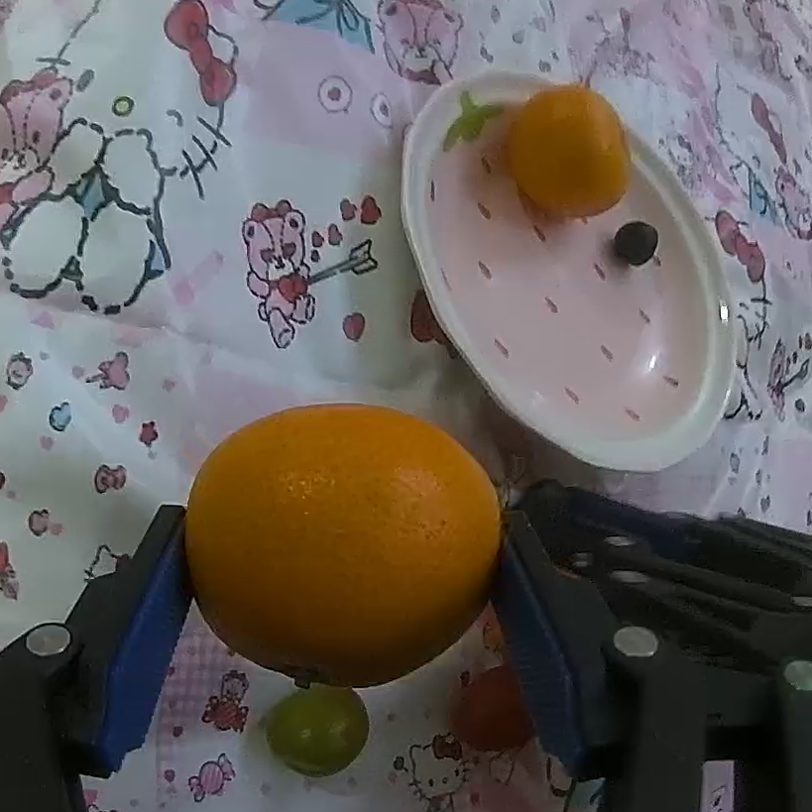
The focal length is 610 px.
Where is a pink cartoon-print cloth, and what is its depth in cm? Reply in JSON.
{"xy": [85, 224], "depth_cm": 17.6}
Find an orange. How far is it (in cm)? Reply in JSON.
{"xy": [344, 533], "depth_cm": 9.5}
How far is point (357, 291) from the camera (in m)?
0.225
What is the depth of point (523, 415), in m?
0.206
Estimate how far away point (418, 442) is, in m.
0.107
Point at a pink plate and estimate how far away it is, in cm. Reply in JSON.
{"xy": [614, 359], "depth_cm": 26.9}
